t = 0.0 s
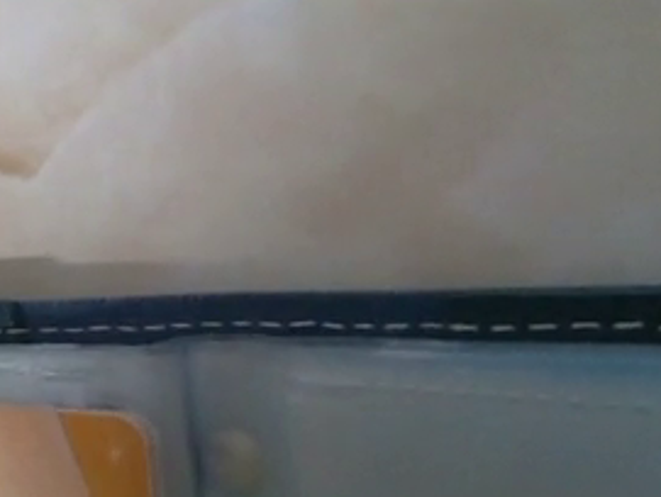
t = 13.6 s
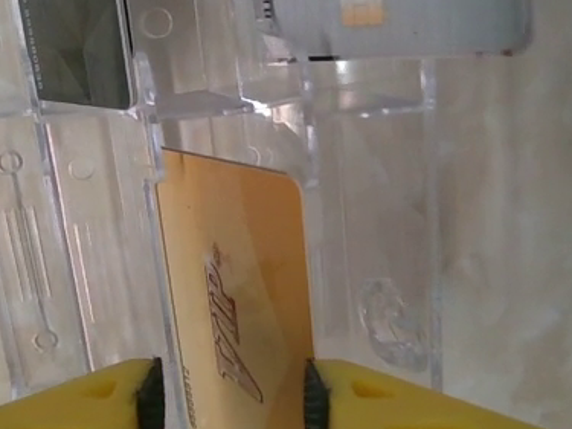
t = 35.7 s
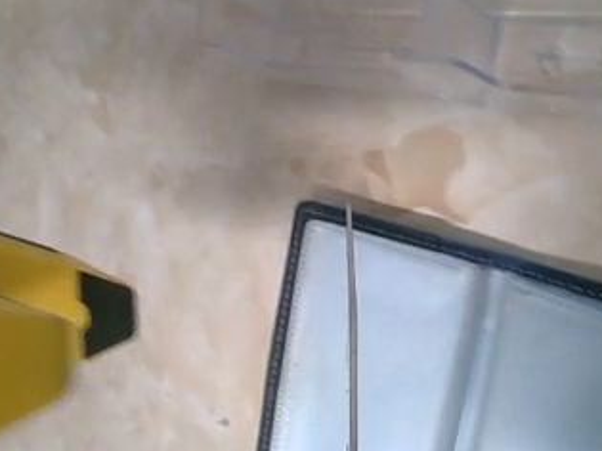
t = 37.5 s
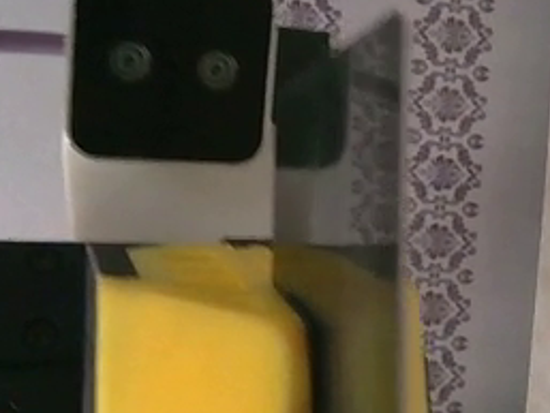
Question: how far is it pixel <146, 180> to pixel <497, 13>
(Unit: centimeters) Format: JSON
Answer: {"answer_cm": 59.2}

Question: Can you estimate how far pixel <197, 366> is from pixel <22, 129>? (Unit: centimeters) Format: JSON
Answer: {"answer_cm": 61.7}

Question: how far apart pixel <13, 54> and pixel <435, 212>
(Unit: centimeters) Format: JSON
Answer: {"answer_cm": 35.9}

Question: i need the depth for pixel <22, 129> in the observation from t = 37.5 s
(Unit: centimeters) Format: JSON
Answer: {"answer_cm": 69.7}

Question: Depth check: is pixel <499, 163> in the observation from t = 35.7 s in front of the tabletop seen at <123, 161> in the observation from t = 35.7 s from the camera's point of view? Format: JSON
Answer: {"answer": true}

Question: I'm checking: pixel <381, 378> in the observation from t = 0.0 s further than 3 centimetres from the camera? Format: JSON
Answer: {"answer": true}

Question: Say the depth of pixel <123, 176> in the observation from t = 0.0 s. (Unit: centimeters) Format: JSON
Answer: {"answer_cm": 9.6}

